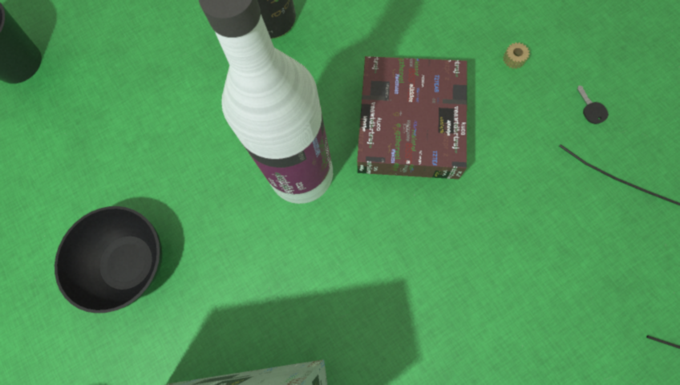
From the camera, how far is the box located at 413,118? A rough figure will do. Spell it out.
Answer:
Four hundred ninety-four millimetres.
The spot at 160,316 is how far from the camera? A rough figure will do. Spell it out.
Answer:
Four hundred eighty-nine millimetres.
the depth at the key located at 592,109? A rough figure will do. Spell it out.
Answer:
Five hundred twenty-seven millimetres.
